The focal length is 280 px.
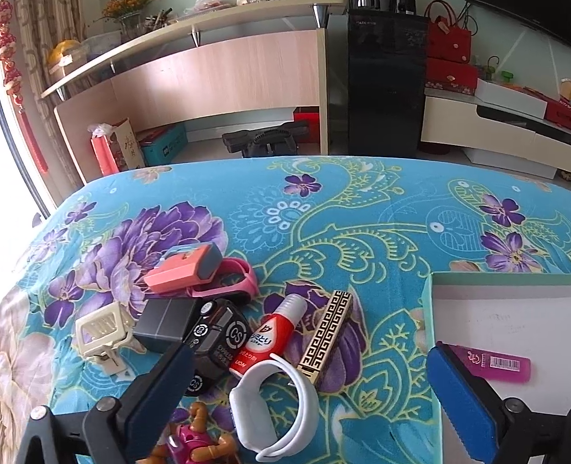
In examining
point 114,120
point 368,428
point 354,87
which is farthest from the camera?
point 114,120

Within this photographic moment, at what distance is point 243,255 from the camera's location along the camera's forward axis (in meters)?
0.256

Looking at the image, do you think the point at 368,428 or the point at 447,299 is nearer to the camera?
the point at 368,428

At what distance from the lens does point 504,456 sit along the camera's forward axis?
0.111 feet

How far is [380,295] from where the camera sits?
0.209 metres

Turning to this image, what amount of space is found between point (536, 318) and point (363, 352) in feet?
0.525

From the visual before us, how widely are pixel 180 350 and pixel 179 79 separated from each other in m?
1.518

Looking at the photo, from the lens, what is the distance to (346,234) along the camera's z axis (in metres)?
0.260

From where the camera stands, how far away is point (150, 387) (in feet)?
0.242

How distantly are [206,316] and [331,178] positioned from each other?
219 millimetres

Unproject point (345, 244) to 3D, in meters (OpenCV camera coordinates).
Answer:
(0.055, 0.011, 0.252)

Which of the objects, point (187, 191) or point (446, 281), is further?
point (187, 191)

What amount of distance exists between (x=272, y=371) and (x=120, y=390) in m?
0.126

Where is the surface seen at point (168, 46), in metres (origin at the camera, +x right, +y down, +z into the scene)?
(-0.700, -1.101, 1.273)

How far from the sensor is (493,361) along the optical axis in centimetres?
13.5

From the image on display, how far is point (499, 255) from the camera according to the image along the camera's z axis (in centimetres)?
21.7

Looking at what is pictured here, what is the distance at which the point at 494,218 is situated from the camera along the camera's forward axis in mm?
253
